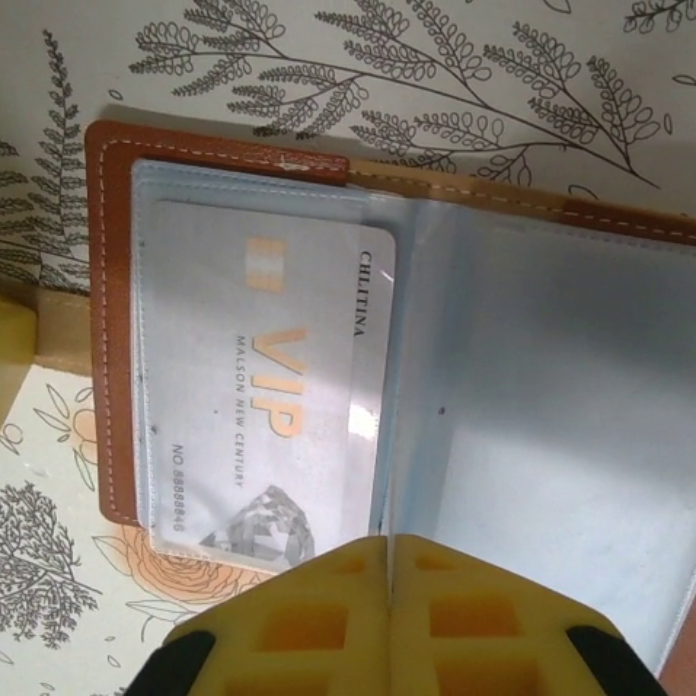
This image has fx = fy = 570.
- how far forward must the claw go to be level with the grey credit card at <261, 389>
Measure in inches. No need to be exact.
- 2 in
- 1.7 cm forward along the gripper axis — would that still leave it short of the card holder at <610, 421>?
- yep
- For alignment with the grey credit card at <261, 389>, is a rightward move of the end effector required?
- nope
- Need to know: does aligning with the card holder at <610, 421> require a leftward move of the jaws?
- nope
